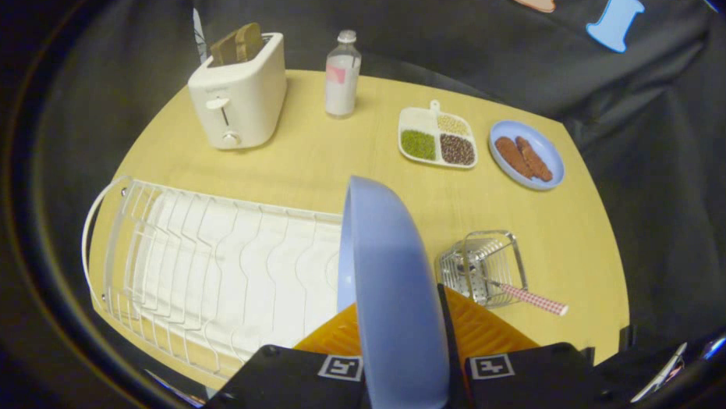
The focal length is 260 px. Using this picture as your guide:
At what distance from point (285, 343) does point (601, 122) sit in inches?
43.27

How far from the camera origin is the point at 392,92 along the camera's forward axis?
1.781 ft

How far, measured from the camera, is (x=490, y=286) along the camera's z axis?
1.073 ft

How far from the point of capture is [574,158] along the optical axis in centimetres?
51.8

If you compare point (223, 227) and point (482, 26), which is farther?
point (482, 26)

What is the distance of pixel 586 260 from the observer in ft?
1.190

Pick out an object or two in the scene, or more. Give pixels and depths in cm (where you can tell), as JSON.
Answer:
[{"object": "white wire dish rack", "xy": [210, 275]}, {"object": "spoon", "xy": [531, 297], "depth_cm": 20.1}, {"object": "table", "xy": [351, 151], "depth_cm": 44.6}, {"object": "wire basket", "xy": [483, 264]}]

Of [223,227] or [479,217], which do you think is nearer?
[223,227]

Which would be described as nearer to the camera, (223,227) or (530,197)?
(223,227)

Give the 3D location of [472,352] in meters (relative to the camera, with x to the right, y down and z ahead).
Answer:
(0.037, 0.066, 0.075)

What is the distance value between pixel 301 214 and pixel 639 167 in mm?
1088

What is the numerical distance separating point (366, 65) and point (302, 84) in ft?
0.895

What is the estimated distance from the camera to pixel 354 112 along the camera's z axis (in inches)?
19.55

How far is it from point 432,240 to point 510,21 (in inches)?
26.50

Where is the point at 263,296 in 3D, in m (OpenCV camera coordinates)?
(-0.140, 0.140, 0.309)

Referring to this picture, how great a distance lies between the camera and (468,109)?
1.783 ft

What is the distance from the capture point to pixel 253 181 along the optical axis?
394 mm

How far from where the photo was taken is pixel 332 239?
1.178 feet
